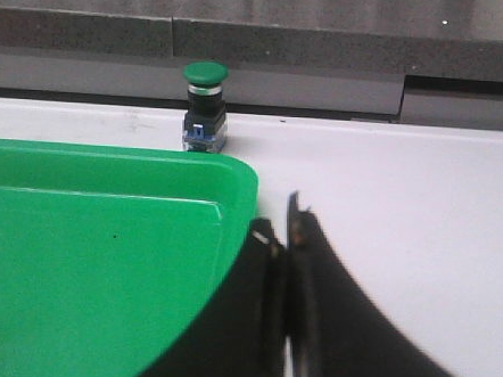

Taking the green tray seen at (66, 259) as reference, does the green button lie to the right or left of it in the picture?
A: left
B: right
B: right

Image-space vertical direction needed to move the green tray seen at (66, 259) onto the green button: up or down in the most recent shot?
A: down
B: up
B: up

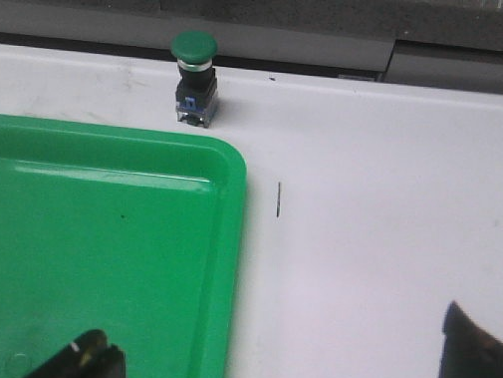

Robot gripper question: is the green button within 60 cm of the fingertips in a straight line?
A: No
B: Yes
B: Yes

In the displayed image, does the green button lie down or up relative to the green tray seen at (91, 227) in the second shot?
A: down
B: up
B: up

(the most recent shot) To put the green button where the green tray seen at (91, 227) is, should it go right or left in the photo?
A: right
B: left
B: left

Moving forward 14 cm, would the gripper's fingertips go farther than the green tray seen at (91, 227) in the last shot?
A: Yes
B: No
B: No

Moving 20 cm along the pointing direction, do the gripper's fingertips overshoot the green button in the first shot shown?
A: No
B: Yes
A: No

